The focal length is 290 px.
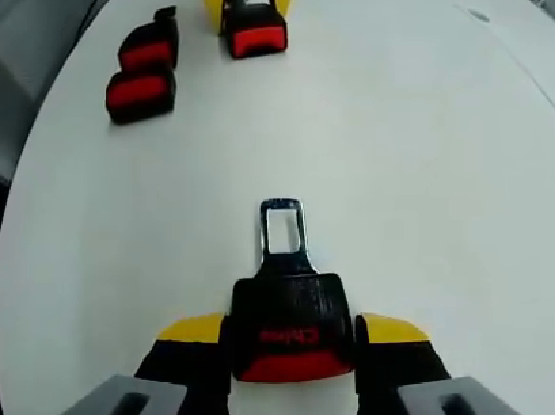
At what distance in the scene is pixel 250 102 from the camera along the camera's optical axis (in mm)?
199

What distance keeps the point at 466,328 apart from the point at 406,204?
3.24 inches

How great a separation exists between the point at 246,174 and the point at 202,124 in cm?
5.4

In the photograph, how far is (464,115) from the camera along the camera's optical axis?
0.203m

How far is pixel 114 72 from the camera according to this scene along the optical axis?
0.228 meters

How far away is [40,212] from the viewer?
0.499 feet

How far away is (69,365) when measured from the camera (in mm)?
108

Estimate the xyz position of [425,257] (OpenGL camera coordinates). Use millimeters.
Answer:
(82, -28, -143)

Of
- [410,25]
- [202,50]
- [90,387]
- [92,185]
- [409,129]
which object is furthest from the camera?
[410,25]

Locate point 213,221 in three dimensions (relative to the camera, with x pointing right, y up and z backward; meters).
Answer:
(-0.034, -0.008, -0.153)

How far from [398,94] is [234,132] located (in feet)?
0.453

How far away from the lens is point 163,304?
0.130 m

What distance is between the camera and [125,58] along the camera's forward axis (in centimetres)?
18.9

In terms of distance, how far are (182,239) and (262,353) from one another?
76mm

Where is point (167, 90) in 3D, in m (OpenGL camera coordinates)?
(-0.077, 0.081, -0.178)

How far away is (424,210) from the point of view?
6.20 inches

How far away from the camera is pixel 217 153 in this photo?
0.175 meters

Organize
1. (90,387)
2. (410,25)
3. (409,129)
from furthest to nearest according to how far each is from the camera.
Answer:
(410,25) → (409,129) → (90,387)

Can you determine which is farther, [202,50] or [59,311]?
[202,50]

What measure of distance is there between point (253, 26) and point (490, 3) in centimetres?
57.8

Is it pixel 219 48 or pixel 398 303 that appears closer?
pixel 398 303

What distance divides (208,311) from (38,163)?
0.615ft
